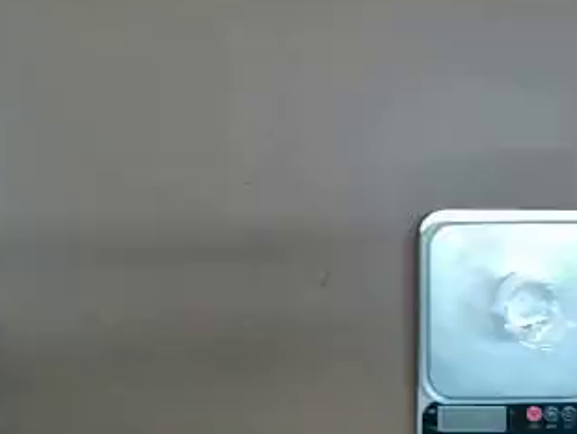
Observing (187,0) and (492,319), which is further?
(187,0)

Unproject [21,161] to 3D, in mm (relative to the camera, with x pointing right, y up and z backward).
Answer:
(-215, 45, -611)

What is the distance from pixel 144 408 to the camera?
61.2 centimetres

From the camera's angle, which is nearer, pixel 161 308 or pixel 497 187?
pixel 497 187

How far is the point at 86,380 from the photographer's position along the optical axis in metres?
0.62

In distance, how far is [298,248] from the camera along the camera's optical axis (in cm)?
59.0

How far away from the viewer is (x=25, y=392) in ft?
2.04

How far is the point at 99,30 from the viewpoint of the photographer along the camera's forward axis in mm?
598

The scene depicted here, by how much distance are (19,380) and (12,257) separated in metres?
0.10

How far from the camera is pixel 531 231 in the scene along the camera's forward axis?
0.54 meters

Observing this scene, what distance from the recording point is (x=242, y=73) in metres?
0.59

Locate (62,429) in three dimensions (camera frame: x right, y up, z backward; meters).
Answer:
(-0.188, -0.179, -0.620)

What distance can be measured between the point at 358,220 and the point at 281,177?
0.231ft

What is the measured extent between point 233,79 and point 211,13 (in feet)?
0.18

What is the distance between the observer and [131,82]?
598mm

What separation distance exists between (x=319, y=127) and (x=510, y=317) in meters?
0.21

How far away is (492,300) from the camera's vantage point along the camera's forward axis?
54.4cm

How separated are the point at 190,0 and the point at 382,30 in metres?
0.15

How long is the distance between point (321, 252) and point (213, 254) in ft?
0.29

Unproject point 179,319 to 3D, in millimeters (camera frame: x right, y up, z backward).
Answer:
(-88, -85, -604)

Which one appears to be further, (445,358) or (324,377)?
(324,377)
